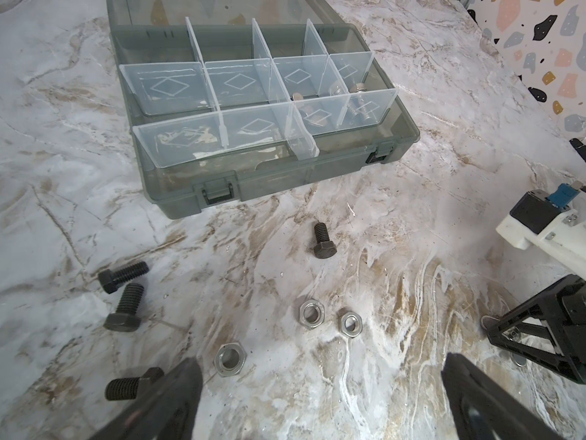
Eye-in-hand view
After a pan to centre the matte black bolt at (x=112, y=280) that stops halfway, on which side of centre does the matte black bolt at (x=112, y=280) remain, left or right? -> left
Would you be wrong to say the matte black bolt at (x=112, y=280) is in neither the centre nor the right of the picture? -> no
